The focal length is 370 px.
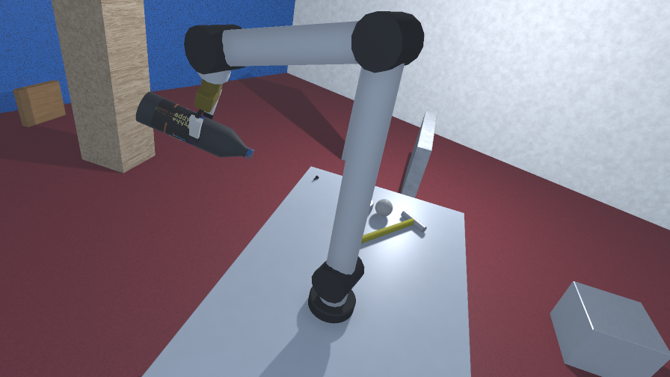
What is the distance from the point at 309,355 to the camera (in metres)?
0.867

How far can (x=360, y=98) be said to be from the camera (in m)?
0.698

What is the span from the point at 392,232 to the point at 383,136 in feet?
2.166

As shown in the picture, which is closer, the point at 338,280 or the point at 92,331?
the point at 338,280

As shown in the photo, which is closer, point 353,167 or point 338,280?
point 353,167

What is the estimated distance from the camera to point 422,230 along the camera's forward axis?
1.367 meters

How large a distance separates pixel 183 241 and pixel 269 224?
1.078 m

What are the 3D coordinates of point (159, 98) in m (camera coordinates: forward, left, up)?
(0.984, 0.466, 0.240)

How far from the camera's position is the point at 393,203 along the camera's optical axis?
1.514m

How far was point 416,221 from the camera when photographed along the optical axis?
4.548 ft

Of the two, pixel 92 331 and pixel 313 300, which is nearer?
pixel 313 300

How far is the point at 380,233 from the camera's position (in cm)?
128.6

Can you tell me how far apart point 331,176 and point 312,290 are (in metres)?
0.694

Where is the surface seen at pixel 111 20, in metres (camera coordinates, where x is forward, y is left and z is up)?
(2.085, 1.262, 0.946)

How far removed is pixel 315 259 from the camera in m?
1.147

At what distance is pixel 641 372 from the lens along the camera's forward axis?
175.9 cm

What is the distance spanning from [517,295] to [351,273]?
175.2 cm
